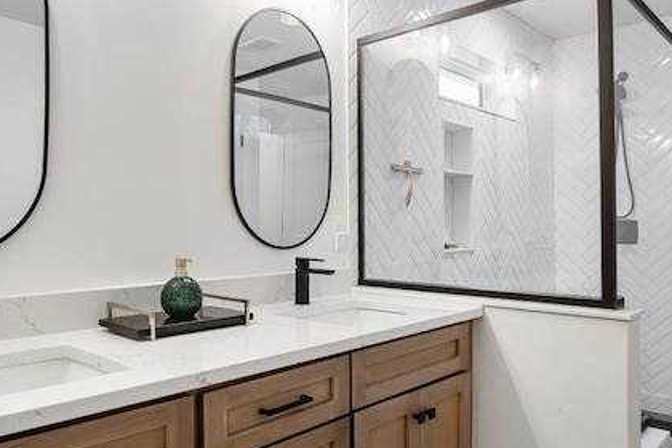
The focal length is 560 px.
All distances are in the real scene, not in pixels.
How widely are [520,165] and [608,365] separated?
1609mm

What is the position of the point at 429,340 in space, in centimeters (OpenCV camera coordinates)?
(29, 36, 178)

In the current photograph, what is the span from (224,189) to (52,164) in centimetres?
60

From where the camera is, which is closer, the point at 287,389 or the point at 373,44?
the point at 287,389

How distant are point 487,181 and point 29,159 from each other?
2260mm

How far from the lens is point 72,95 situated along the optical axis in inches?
60.7

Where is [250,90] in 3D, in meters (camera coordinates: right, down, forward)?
(-0.31, -0.48, 2.04)

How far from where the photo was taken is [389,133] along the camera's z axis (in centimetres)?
263

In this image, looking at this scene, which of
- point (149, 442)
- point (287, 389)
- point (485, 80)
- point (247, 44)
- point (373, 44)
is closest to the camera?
point (149, 442)

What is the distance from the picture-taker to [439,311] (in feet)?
6.41

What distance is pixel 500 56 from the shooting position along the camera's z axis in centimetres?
298

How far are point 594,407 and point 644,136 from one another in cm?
142

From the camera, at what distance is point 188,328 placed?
149 centimetres

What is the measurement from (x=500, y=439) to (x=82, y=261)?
4.84 ft

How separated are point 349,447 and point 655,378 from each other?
2098 millimetres

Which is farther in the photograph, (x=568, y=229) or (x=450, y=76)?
(x=450, y=76)

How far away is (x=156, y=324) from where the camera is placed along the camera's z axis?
144 centimetres

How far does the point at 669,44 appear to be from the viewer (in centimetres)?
260

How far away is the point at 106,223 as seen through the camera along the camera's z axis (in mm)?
1604

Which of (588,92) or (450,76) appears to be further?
(450,76)

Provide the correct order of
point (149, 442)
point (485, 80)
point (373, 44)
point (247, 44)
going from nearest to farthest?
point (149, 442) → point (247, 44) → point (373, 44) → point (485, 80)

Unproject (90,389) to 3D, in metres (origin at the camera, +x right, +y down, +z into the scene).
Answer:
(-0.43, 0.29, 0.95)

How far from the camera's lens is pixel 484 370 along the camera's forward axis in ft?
6.56
